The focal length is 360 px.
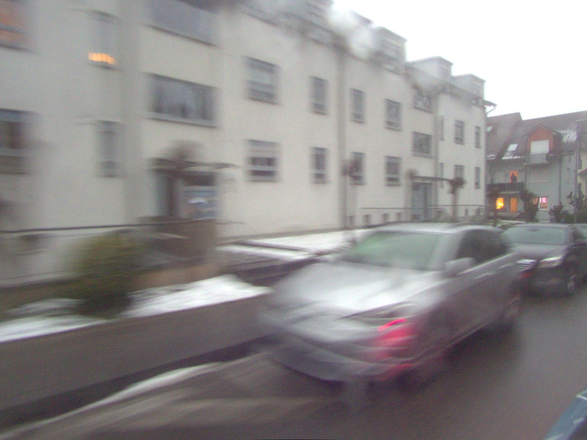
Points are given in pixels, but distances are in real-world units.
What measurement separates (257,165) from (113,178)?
4869mm

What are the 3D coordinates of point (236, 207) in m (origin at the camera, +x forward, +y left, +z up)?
(12.40, 1.92, 0.40)

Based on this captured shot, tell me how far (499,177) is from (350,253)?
138 ft

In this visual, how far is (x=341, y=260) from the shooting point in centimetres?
463

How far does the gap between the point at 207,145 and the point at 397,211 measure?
36.3ft

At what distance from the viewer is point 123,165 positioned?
9.99 metres

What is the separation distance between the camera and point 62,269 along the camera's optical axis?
4894mm

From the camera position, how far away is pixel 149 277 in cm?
643

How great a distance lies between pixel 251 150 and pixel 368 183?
6.58 m

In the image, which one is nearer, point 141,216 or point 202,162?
point 141,216

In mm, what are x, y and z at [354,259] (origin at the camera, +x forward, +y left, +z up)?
(4631, -778, -482)

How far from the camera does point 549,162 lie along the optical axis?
36.5 metres

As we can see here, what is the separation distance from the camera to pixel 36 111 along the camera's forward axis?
8683mm

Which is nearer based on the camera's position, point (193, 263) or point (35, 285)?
point (35, 285)

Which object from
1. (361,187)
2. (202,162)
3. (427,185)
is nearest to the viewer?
(202,162)

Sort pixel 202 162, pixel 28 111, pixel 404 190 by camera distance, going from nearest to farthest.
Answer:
pixel 28 111
pixel 202 162
pixel 404 190

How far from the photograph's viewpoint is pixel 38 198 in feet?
28.8

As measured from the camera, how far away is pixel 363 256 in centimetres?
455

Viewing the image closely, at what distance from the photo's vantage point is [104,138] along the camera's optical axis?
9.87m

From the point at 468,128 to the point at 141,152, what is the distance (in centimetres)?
2133

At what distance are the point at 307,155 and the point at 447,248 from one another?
35.6ft

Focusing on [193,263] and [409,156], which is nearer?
[193,263]

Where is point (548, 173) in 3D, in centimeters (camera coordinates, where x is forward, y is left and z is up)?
(3675, -2594, 453)
